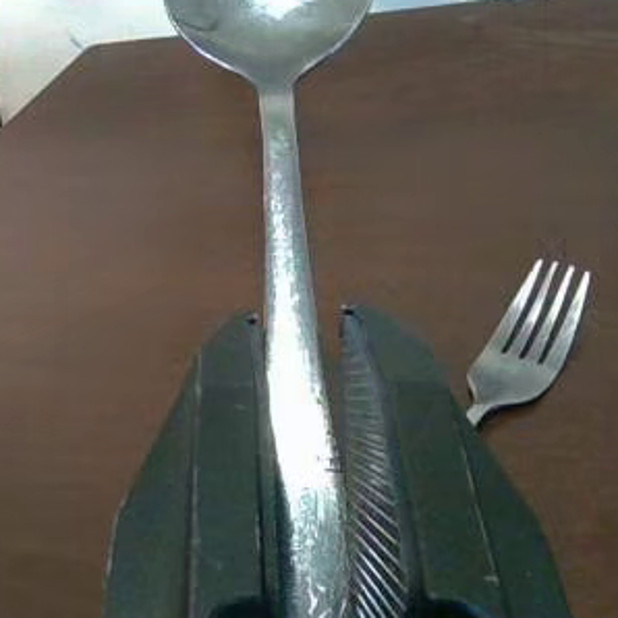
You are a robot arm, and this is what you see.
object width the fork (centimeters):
2.2
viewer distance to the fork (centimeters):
24.1
